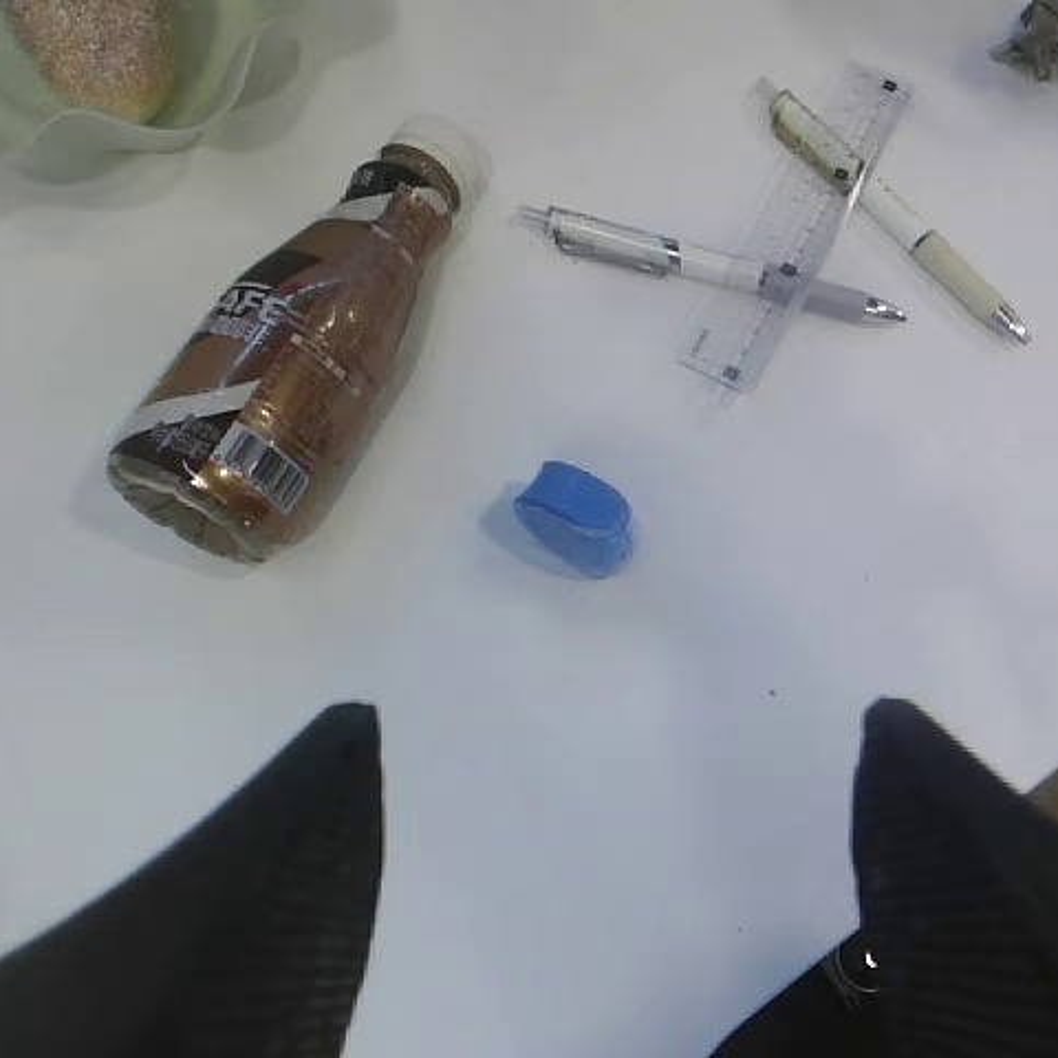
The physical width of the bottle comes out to 55 mm.
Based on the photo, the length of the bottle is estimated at 168 mm.
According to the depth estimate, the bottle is 309 mm from the camera.
